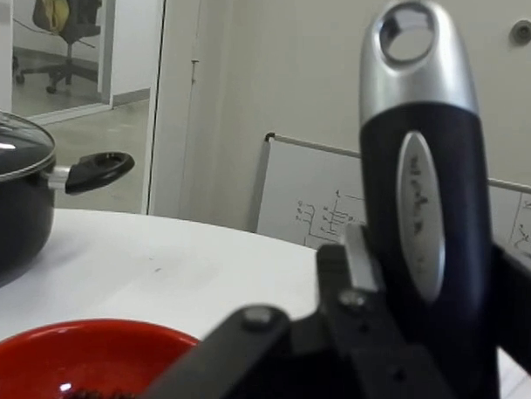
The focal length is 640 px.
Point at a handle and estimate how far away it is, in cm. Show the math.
Pixel: (425, 173)
Edges: (366, 211), (487, 202)
Apparent span = sqrt((487 - 366)^2 + (211 - 202)^2) = 121 px
Actual span: about 2.8 cm
Distance from the camera = focal length * actual span / apparent span = 640 * 2.8 / 121 = 14.8 cm
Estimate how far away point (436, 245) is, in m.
0.142
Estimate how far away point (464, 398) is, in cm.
14.3
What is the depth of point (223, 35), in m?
1.987
